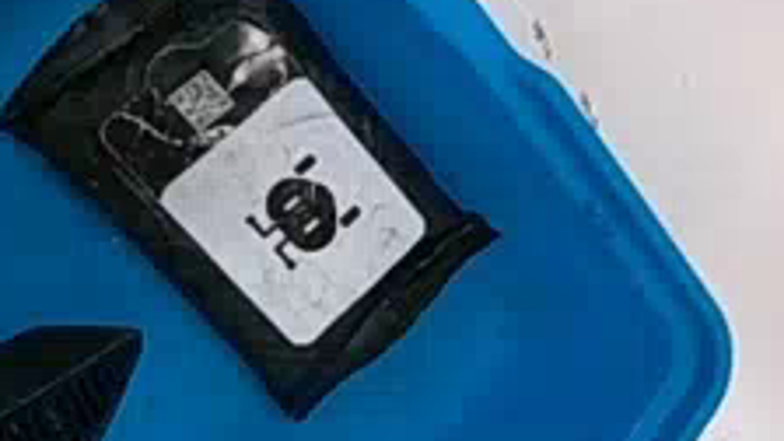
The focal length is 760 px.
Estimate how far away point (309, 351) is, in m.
0.24
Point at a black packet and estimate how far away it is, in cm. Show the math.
Location: (190, 106)
Endpoints: (103, 3), (413, 317)
Size in the image = √((413 - 103)² + (317 - 3)²) = 441 px
Real size ≈ 13.8 cm
Depth = focal length · real size / size in the image = 760 · 13.8 / 441 = 23.8 cm
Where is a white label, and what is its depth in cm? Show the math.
Location: (288, 204)
Endpoints: (230, 138), (366, 289)
Size in the image = √((366 - 230)² + (289 - 138)²) = 203 px
Real size ≈ 6.5 cm
Depth = focal length · real size / size in the image = 760 · 6.5 / 203 = 24.3 cm
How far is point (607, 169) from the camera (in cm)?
22.1
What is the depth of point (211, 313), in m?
0.23
